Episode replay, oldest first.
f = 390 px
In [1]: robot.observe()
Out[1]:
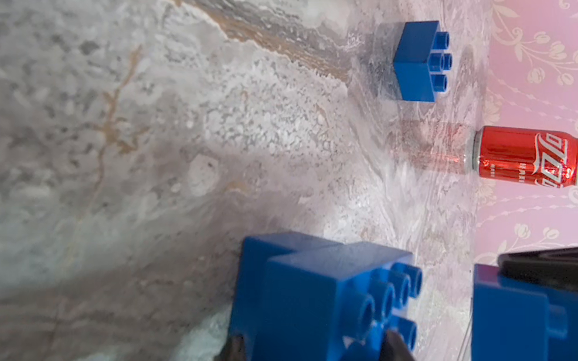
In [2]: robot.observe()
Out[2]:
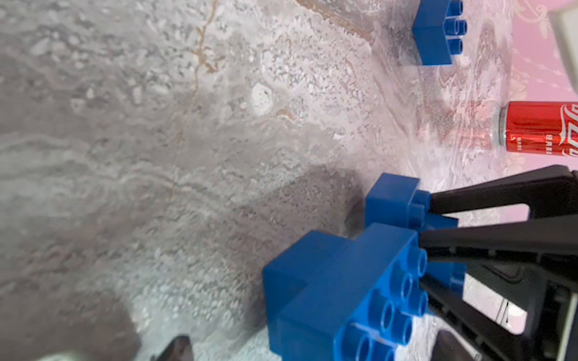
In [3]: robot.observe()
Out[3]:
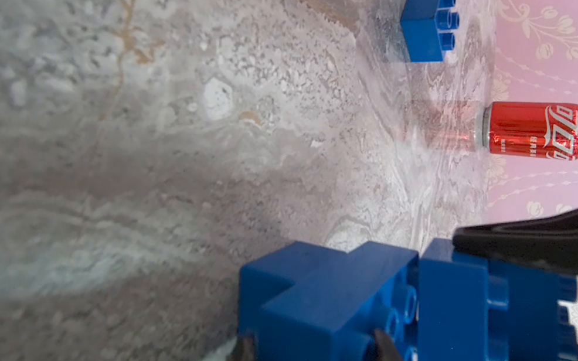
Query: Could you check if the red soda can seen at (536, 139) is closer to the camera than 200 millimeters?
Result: Nope
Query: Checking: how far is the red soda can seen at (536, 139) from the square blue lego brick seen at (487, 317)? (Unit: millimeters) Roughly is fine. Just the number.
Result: 430
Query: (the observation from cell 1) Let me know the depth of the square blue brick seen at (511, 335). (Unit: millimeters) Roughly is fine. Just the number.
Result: 116
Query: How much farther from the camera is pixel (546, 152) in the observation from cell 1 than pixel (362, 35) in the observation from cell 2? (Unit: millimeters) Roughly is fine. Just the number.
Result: 268
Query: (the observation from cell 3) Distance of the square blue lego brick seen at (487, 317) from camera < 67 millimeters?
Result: Nope
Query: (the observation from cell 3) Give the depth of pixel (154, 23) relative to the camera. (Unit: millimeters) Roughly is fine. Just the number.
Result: 83
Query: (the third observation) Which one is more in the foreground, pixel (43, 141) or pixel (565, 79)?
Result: pixel (43, 141)
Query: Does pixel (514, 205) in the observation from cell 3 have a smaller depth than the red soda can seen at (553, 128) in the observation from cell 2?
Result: Nope
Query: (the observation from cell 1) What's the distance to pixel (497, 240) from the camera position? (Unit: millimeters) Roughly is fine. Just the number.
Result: 656
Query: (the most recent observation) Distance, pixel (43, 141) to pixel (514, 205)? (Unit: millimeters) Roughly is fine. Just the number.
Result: 704
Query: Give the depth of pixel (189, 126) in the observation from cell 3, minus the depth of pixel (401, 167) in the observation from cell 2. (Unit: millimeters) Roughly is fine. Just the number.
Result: -143
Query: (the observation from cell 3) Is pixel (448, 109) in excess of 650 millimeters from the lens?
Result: Nope
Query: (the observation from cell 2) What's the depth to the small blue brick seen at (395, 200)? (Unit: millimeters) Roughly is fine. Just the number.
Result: 176
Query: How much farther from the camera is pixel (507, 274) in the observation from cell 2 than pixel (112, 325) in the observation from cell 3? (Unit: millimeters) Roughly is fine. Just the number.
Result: 100
